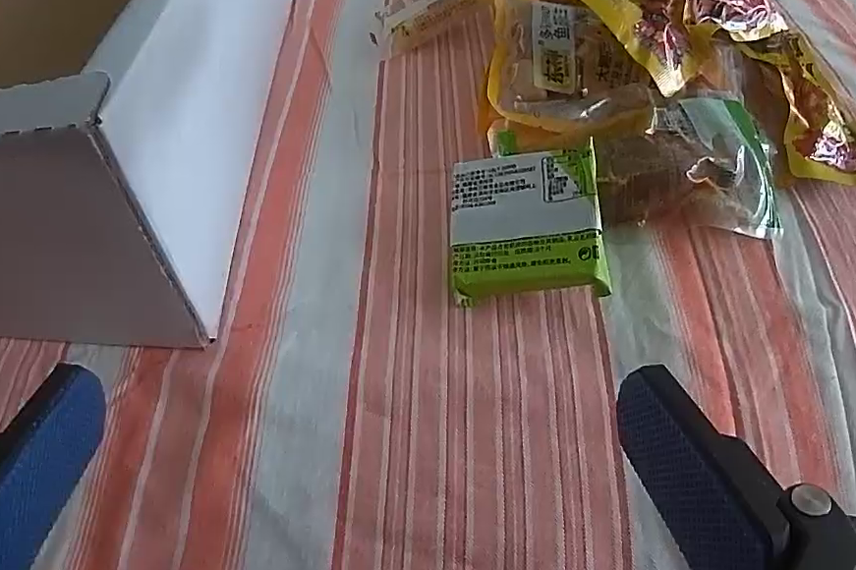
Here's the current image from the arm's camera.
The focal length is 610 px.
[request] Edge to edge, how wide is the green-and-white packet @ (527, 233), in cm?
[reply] Around 5.4 centimetres.
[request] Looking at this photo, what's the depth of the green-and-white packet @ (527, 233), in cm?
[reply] Around 20.0 centimetres.
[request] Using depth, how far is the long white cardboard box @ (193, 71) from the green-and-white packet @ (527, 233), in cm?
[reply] Around 12.6 centimetres.
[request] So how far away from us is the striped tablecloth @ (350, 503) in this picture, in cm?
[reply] Around 16.1 centimetres.
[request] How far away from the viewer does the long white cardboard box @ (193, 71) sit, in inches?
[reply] Around 7.8 inches.
